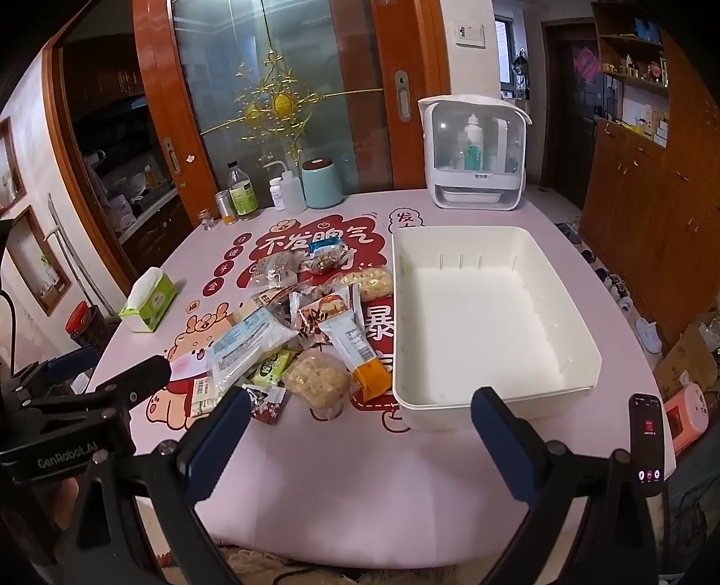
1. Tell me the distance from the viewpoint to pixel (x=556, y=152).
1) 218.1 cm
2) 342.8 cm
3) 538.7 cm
1)
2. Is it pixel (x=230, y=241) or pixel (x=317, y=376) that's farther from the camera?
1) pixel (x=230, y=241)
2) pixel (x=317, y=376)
1)
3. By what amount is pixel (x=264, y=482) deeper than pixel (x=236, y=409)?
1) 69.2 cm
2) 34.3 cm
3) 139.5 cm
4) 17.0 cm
4)
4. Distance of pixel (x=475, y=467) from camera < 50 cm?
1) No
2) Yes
2)
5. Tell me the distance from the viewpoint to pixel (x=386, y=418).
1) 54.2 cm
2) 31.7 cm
2)
